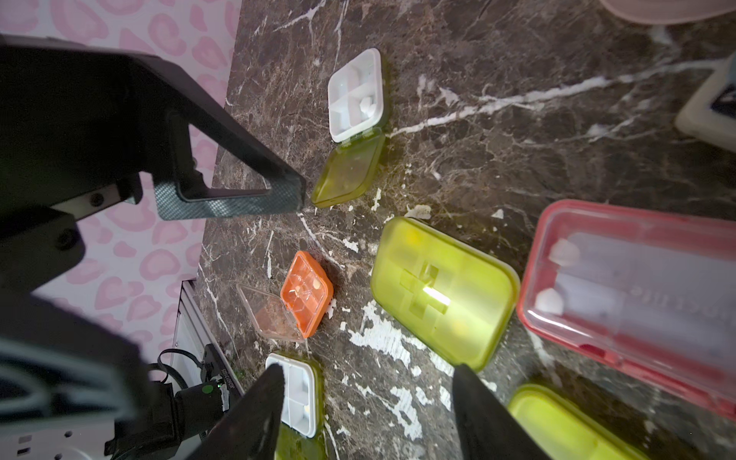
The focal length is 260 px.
How far would my fingertips travel in a straight line to get to the orange plastic pillbox? 19.5 centimetres.
